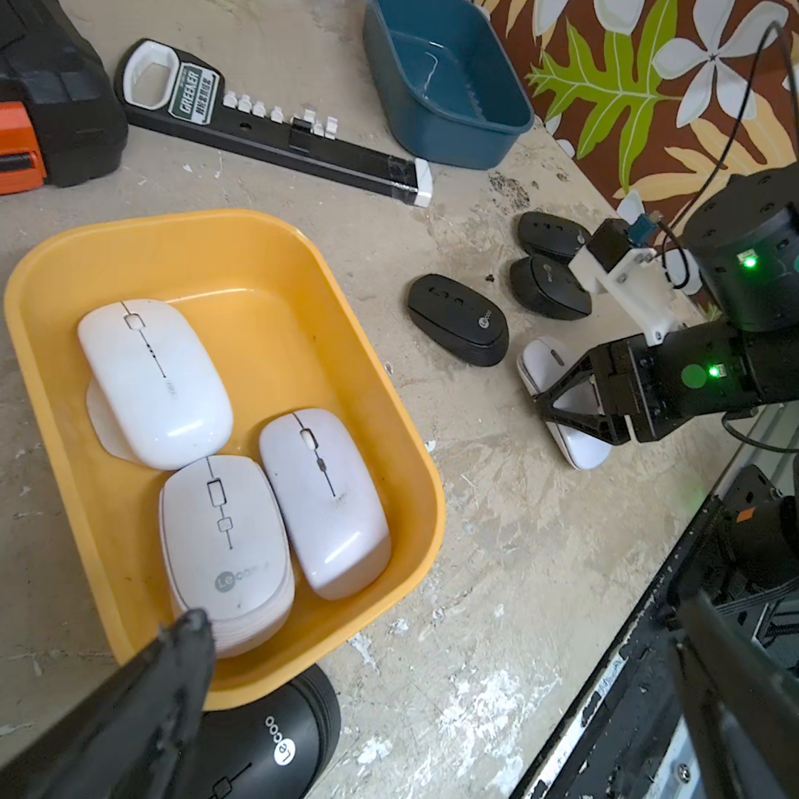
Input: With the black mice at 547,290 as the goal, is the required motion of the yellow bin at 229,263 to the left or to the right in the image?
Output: Right
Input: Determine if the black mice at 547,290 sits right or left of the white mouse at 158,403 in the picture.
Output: Right
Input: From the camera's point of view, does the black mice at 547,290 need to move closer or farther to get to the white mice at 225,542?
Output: Closer
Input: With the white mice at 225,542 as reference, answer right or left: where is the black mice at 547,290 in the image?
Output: Right
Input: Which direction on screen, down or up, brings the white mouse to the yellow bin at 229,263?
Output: Up
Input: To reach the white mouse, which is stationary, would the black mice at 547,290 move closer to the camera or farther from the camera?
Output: Closer
